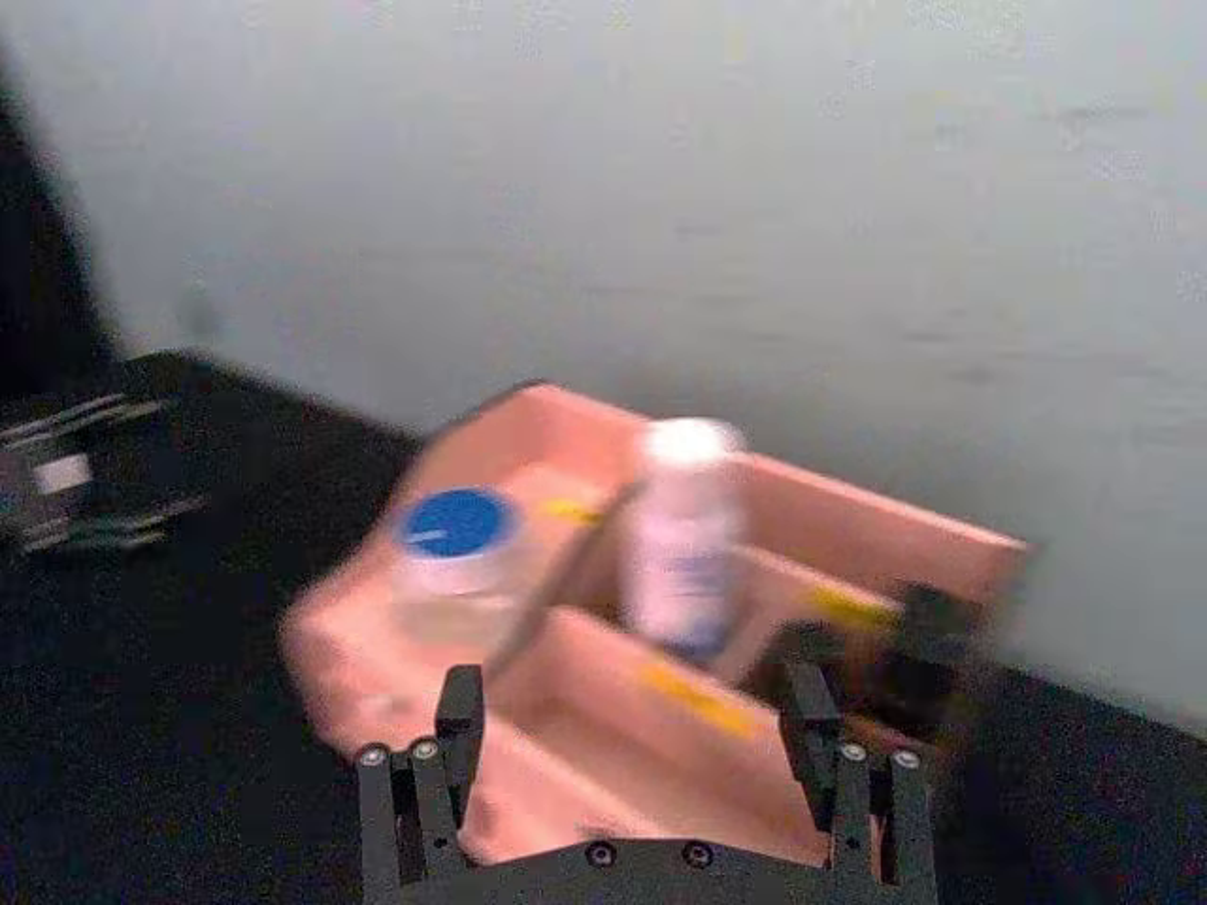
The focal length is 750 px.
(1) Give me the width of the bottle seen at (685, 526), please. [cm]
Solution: ~4.4 cm.
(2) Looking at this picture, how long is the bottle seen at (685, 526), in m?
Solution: ~0.100 m.
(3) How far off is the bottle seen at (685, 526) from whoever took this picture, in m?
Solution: ~0.284 m.
